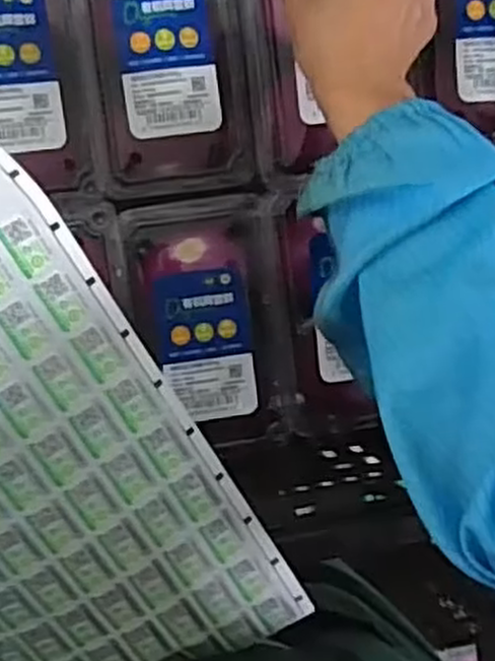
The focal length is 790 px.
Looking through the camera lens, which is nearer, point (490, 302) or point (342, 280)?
point (490, 302)

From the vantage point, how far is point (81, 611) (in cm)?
37.5

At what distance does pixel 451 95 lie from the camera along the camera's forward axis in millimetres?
529

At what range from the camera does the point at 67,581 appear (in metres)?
0.37

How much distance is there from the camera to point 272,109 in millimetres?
523

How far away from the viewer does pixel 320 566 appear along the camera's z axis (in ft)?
2.09

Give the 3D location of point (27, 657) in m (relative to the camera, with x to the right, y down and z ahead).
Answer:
(-0.108, 0.160, 0.384)

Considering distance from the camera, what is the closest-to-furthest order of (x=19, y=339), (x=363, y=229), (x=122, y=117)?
(x=19, y=339) → (x=363, y=229) → (x=122, y=117)

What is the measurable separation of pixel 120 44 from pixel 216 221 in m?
0.13

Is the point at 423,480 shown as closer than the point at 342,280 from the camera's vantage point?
Yes

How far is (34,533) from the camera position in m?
0.35

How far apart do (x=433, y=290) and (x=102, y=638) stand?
229mm

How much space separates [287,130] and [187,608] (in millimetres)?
304

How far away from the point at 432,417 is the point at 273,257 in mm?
215

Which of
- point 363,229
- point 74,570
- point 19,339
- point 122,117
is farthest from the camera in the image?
point 122,117

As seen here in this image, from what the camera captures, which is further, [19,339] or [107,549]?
[107,549]

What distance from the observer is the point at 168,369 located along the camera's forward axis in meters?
0.52

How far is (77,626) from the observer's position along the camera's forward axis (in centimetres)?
37.9

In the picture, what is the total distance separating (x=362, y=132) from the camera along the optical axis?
0.40 meters

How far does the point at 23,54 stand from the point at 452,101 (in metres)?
0.28

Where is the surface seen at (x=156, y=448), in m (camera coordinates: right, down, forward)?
(-0.042, 0.054, 0.364)

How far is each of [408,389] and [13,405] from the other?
0.567 feet

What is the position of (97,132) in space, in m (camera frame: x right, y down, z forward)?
(-0.098, -0.130, 0.509)
